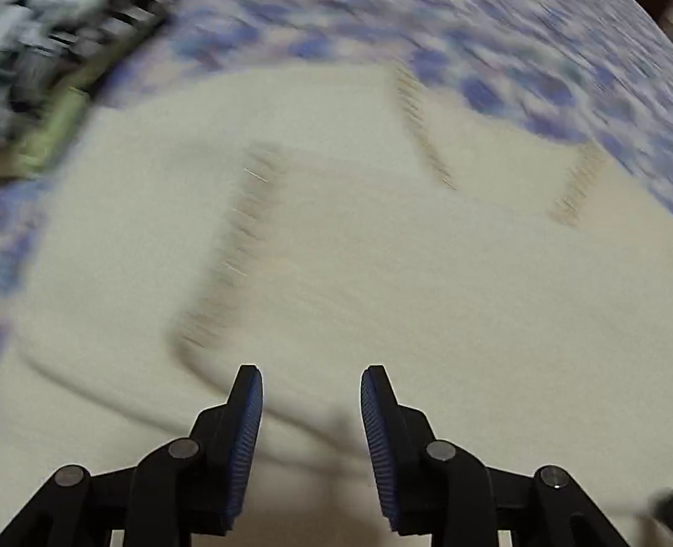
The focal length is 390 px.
The distance between the camera and the cream fleece garment at (371, 264) comes out to 19.0 cm.
The range from the camera to the blue flowered bedspread at (527, 14) is 35.1 cm.
In this image, the depth of the surface at (489, 205) is roughly 21.2 cm.
The surface at (494, 158) appears at a camera distance of 22.6 cm.
In camera coordinates, the surface at (407, 476) has a depth of 7.1 cm.
The direct distance between the cream fleece garment at (371, 264) and the blue flowered bedspread at (527, 14) works out to 41.7 cm.
The surface at (444, 0) is at a depth of 32.3 cm.
The real-world distance between the surface at (220, 322) and the surface at (444, 0) is approximately 38.7 cm.
